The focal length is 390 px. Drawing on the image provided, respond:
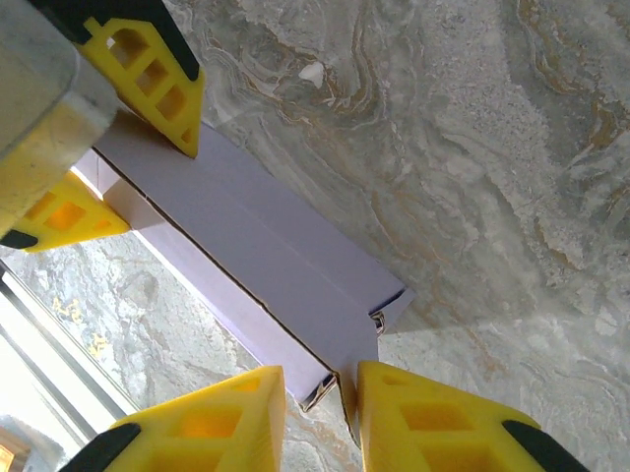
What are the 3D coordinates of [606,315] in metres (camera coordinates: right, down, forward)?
(0.172, 0.047, 0.225)

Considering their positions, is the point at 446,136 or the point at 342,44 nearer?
the point at 446,136

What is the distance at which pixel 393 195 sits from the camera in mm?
267

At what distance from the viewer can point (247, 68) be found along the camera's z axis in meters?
0.310

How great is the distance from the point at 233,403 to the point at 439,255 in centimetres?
20.8

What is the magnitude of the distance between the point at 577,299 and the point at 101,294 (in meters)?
0.351

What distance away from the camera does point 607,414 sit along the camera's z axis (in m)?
0.220

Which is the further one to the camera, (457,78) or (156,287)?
(156,287)

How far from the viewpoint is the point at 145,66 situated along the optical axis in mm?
120

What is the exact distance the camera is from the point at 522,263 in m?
0.241

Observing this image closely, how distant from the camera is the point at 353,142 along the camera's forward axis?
0.916 ft

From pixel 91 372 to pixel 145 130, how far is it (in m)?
0.255

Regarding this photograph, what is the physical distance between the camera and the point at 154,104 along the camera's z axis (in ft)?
0.425

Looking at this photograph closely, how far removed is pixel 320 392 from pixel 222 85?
0.892ft

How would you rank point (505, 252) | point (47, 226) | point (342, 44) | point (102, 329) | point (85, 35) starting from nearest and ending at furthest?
point (85, 35), point (47, 226), point (505, 252), point (342, 44), point (102, 329)

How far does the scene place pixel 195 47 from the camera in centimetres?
32.6

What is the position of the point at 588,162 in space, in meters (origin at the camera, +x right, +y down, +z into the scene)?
(0.170, -0.046, 0.237)

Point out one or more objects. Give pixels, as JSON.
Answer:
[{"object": "box", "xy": [256, 246]}]
